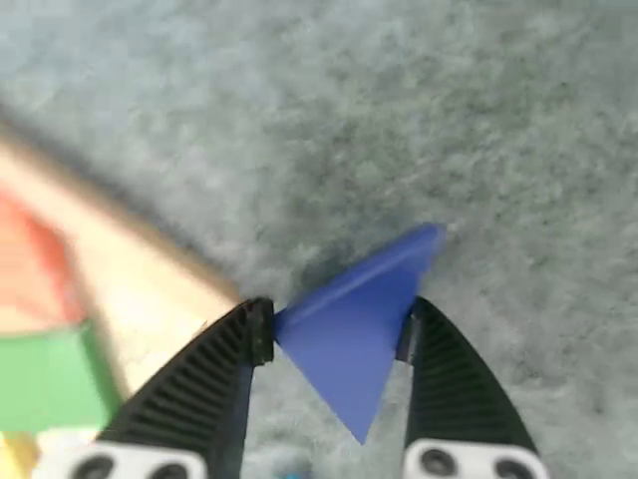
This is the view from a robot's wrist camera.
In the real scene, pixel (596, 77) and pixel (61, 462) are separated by 5 in, point to point.
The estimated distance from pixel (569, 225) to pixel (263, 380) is 4 in.
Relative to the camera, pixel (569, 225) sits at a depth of 5 in.
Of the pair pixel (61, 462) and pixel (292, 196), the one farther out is pixel (292, 196).
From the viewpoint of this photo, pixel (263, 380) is 5 in away.
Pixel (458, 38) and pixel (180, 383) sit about 4 in from each other.
